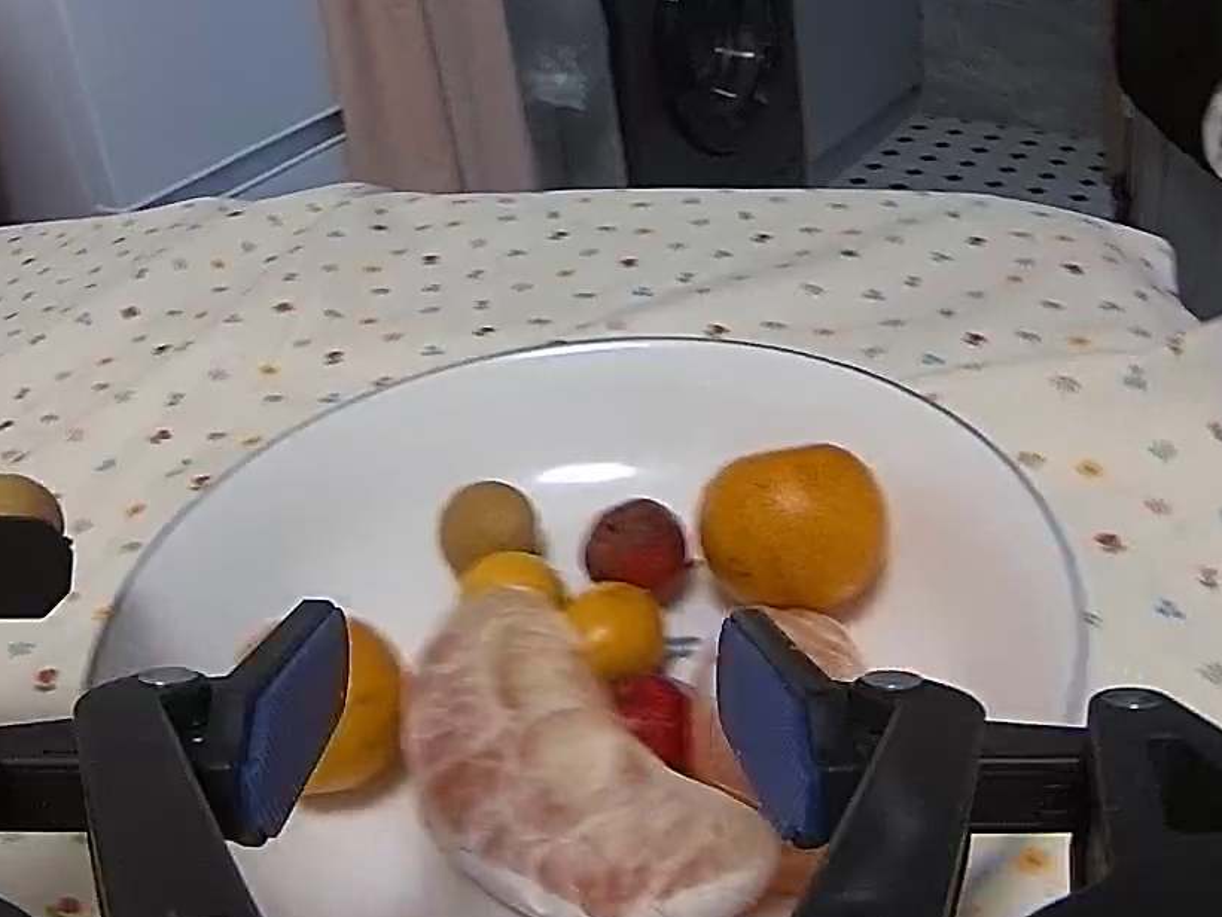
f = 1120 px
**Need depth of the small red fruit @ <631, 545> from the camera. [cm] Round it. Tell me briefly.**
25 cm or so.

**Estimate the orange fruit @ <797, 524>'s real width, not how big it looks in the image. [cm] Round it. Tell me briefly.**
About 4 cm.

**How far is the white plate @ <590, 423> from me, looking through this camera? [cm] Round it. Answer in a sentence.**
I'd say 30 cm.

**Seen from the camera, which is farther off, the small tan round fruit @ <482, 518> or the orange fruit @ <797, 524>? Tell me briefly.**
The small tan round fruit, by depth.

